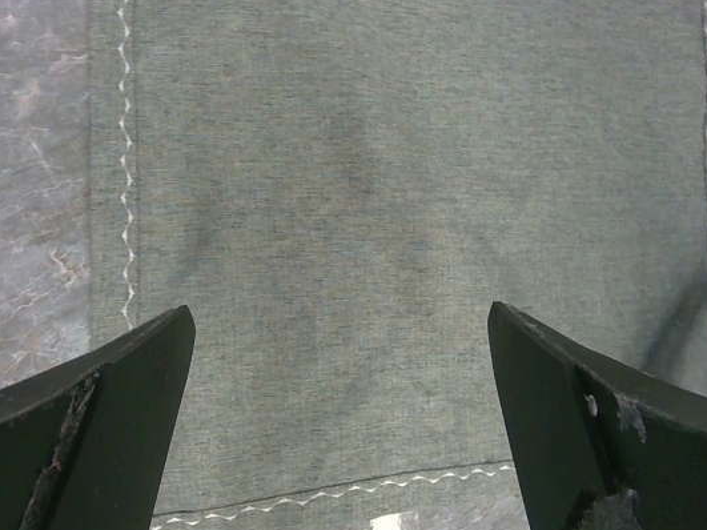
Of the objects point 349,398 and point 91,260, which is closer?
point 91,260

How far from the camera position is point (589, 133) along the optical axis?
1.316 feet

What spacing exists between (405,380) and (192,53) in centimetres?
25.5

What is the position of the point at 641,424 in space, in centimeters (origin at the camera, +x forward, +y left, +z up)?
(7.4, -4.1, -2.3)

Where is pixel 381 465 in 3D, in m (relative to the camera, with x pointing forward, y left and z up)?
(0.356, -0.019, -0.136)

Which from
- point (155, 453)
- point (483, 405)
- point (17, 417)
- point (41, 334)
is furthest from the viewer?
point (483, 405)

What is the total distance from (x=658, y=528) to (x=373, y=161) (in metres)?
0.304

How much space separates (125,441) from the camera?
0.105 metres

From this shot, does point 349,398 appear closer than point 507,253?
Yes

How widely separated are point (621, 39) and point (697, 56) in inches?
3.01

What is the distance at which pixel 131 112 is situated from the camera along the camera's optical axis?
0.314 m

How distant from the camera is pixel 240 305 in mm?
331

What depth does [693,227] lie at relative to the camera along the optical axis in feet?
1.404

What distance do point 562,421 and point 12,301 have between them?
0.309 meters

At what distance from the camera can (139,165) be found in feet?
1.035

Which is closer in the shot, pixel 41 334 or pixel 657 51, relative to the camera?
pixel 41 334

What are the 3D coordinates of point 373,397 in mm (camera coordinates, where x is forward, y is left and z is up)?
(355, -13, -89)

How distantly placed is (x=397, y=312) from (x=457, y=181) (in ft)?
0.335

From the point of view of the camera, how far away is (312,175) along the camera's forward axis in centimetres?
34.4

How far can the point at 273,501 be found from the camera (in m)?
0.337

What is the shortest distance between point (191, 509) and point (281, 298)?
0.142m

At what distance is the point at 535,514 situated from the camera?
11.5 centimetres

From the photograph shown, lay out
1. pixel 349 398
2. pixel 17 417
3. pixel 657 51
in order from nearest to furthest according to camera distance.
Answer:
pixel 17 417
pixel 349 398
pixel 657 51
